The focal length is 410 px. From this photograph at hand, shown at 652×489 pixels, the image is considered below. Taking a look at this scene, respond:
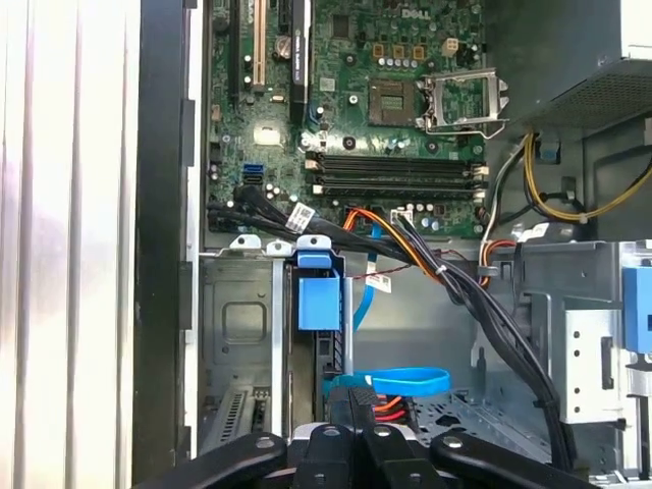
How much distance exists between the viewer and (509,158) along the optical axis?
376 mm

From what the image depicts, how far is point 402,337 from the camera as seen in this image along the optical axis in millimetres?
372

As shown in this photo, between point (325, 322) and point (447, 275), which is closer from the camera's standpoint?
point (325, 322)

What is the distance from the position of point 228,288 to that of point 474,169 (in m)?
0.238

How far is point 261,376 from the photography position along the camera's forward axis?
35.1cm

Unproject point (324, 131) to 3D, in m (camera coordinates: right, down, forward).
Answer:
(0.000, -0.103, 0.351)

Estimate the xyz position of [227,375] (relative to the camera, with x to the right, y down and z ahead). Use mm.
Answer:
(-83, 108, 348)

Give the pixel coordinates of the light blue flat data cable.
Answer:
[406,380]

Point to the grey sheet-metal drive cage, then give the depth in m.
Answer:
(239, 335), 0.352 m

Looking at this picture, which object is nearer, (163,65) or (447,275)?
(163,65)

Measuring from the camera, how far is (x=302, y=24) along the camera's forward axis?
11.08 inches

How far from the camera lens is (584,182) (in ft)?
1.269

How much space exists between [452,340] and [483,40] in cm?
28.1

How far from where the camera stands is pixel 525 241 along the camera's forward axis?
299mm

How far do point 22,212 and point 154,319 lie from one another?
24.7 cm

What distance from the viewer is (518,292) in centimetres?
29.6

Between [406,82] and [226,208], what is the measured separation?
7.73 inches

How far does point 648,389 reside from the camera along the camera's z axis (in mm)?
215

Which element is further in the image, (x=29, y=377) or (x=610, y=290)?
(x=29, y=377)
